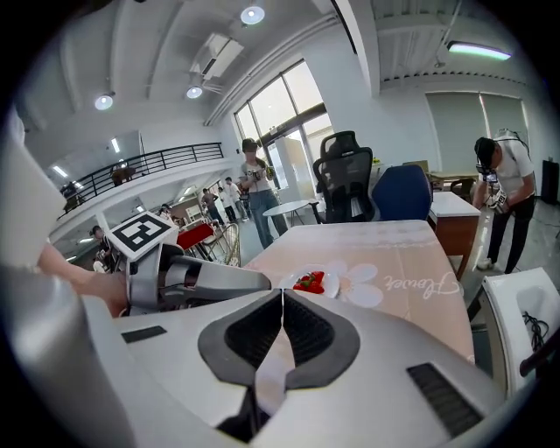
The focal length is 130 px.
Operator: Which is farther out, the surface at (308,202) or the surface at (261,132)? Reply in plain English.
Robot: The surface at (261,132) is deeper.
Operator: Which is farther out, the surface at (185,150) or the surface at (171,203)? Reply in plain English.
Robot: The surface at (171,203) is deeper.
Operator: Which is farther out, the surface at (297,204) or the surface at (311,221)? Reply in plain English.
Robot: The surface at (311,221) is deeper.
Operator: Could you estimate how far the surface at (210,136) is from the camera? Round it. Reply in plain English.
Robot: Roughly 4.9 meters.
